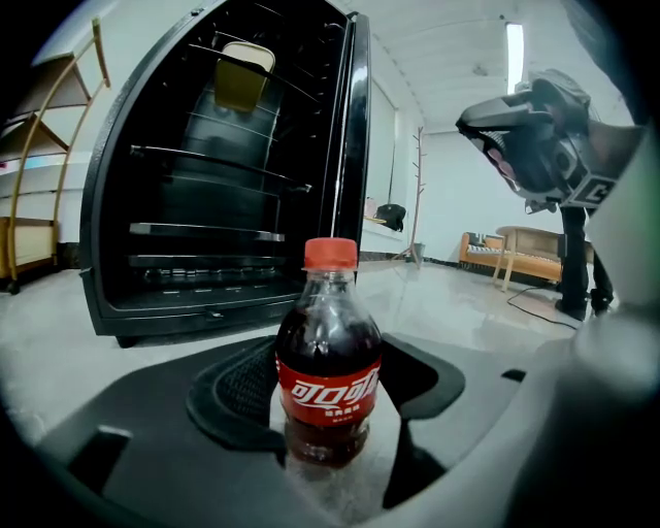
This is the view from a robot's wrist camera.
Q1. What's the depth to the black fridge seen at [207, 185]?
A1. 10.9 inches

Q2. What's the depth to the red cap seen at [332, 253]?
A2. 4.1 inches

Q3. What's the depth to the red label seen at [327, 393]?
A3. 3.2 inches

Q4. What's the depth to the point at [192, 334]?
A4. 6.9 inches

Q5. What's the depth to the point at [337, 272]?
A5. 4.0 inches

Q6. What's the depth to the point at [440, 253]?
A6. 102.4 inches

